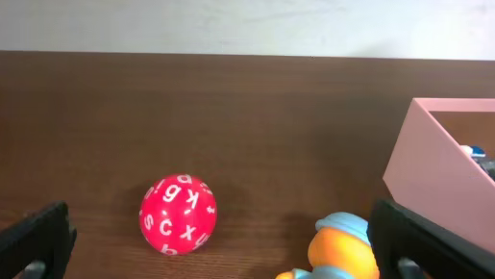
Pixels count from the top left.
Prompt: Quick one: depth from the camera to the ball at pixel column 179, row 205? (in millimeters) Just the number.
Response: 229

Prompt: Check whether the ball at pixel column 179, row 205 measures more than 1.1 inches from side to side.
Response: yes

